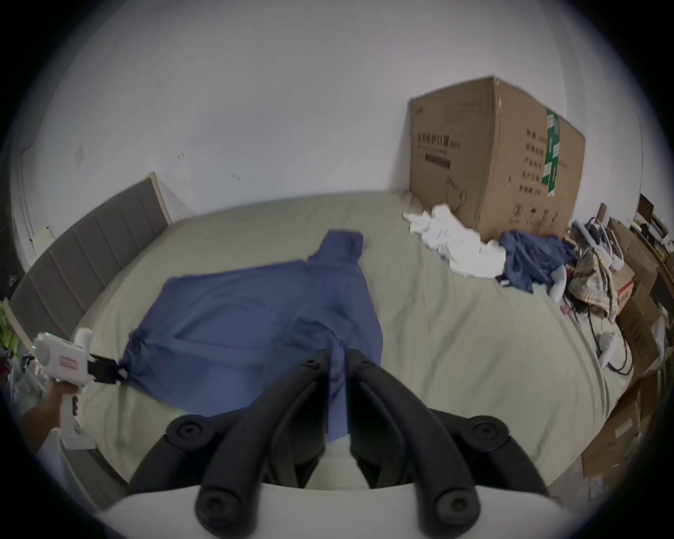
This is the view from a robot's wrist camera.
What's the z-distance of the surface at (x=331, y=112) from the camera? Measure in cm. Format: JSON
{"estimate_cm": 75}
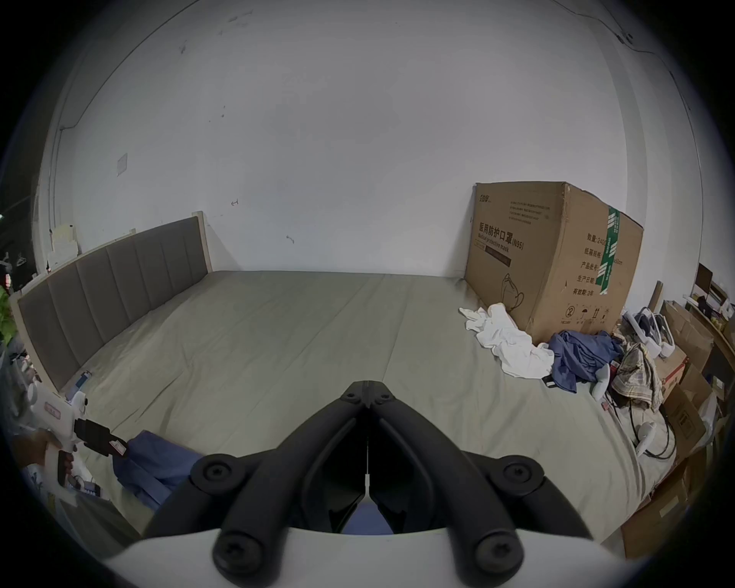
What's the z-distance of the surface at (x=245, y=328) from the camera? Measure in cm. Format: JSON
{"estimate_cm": 61}
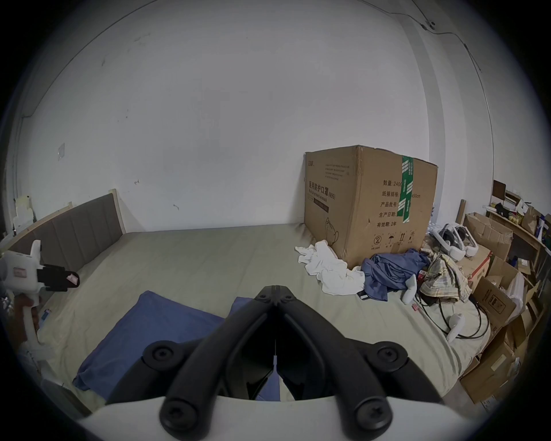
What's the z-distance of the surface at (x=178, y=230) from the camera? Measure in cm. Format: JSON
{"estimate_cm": 104}
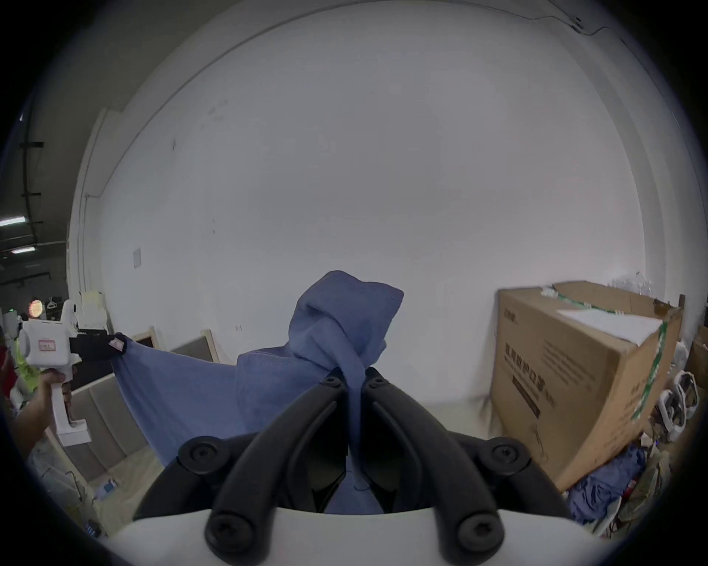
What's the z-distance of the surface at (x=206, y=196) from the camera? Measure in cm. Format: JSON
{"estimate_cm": 97}
